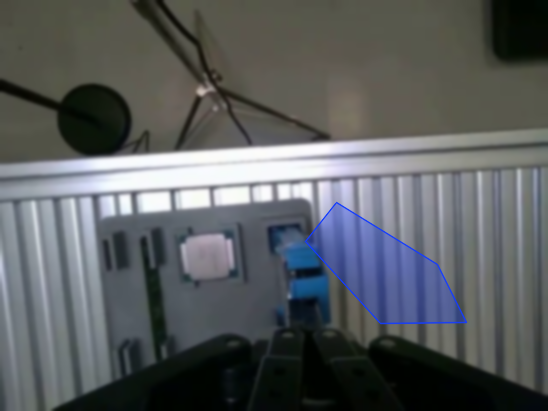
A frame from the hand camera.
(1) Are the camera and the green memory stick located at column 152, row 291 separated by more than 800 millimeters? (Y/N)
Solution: N.
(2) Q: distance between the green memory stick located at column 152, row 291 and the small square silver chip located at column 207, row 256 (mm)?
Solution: Around 62 millimeters.
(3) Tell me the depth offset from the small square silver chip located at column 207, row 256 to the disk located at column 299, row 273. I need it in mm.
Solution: Around -134 millimeters.
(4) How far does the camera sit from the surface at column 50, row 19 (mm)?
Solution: Around 1141 millimeters.
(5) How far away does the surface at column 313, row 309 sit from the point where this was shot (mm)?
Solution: Around 159 millimeters.
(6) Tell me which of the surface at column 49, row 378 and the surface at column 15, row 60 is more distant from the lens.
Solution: The surface at column 15, row 60.
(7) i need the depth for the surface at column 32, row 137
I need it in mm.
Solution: Around 1151 millimeters.
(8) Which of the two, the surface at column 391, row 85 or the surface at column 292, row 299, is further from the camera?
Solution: The surface at column 391, row 85.
